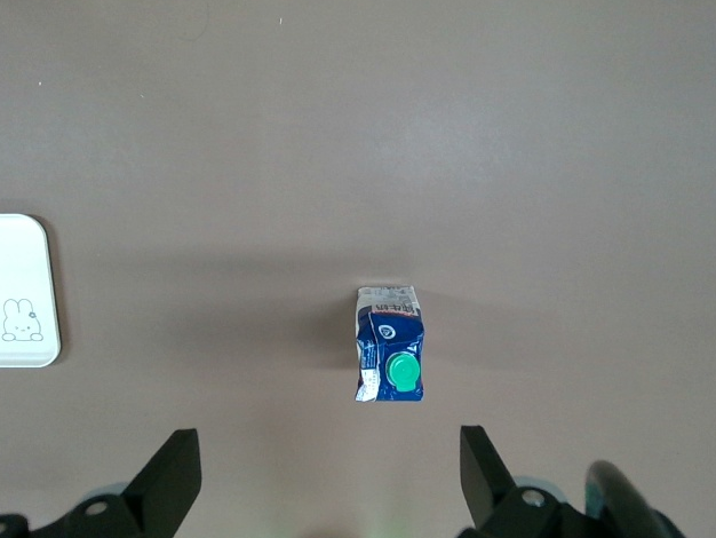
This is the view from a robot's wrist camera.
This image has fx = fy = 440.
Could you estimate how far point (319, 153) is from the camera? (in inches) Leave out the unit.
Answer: 22.9
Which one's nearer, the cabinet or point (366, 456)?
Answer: No cabinet visible
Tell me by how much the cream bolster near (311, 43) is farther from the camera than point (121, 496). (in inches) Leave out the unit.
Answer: Not in view
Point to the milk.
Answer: (389, 358)
